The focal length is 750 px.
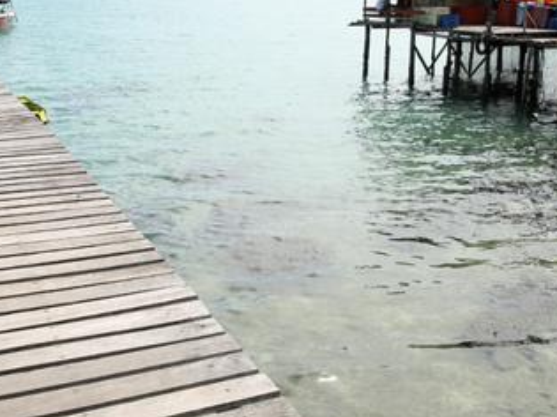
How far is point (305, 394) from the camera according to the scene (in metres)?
8.39

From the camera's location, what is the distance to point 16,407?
4.07 meters

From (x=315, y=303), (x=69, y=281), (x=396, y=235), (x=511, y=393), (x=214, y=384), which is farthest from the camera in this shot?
(x=396, y=235)

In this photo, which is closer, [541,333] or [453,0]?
[541,333]

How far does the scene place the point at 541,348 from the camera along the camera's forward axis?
9413mm

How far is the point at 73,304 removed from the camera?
5.38 meters

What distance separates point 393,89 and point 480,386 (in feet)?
84.7

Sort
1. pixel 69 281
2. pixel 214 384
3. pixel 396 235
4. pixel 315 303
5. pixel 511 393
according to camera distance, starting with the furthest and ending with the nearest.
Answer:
pixel 396 235 > pixel 315 303 > pixel 511 393 > pixel 69 281 > pixel 214 384

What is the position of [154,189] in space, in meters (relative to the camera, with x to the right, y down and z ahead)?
(-2.79, -0.42, 16.68)

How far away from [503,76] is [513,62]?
4255mm

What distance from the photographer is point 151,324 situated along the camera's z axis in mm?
5099

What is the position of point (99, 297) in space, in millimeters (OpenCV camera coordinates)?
(-1331, 664, 5509)

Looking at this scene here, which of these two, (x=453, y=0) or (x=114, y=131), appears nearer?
(x=114, y=131)

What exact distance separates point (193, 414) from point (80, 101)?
27279 mm

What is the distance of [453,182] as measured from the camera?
17257 mm

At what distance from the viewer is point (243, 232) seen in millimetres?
13694

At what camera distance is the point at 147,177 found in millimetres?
17858

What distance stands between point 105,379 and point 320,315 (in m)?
6.13

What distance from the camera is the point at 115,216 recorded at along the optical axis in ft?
24.2

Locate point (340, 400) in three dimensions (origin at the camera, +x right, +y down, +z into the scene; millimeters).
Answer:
(673, 2107, 8282)

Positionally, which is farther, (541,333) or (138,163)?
(138,163)

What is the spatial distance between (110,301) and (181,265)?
258 inches

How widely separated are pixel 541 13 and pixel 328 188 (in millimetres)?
16006
